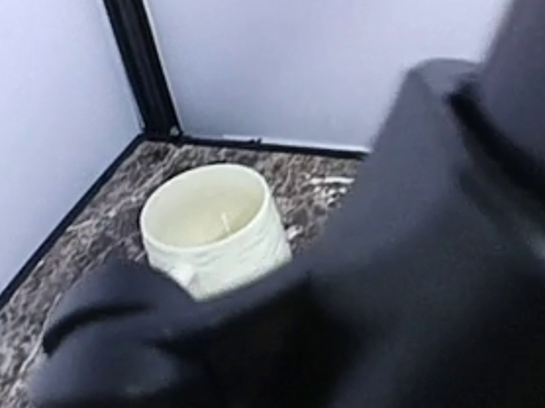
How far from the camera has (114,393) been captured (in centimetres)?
6.8

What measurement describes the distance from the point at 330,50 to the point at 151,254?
29.6cm

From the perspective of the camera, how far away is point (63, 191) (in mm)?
651

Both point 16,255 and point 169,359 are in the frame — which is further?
point 16,255

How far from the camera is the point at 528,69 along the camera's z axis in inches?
2.03

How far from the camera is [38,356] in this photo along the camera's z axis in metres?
0.492

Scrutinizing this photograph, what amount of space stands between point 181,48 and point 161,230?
309 millimetres

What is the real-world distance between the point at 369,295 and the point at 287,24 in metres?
0.604

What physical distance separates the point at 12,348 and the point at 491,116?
0.519 m

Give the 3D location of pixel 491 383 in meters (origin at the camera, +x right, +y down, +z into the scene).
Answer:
(0.018, 0.015, 0.053)

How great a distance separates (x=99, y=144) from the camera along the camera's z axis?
69.4 cm

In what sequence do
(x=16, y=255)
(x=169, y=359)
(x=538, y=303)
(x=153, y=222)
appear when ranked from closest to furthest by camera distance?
(x=538, y=303)
(x=169, y=359)
(x=153, y=222)
(x=16, y=255)

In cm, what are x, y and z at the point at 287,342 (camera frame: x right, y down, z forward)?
(0.2, 1.5, 7.2)

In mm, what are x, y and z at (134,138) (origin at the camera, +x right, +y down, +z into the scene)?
(-157, -75, 752)

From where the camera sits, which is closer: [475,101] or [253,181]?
[475,101]

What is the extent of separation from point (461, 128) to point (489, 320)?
0.016 metres

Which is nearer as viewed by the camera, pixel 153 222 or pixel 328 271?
pixel 328 271

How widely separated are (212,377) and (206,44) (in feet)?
2.126

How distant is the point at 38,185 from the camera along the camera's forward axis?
24.40 inches

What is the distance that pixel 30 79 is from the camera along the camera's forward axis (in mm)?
595

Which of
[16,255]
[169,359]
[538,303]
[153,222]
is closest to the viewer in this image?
[538,303]

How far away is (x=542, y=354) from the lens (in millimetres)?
49

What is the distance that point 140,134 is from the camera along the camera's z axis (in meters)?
0.759
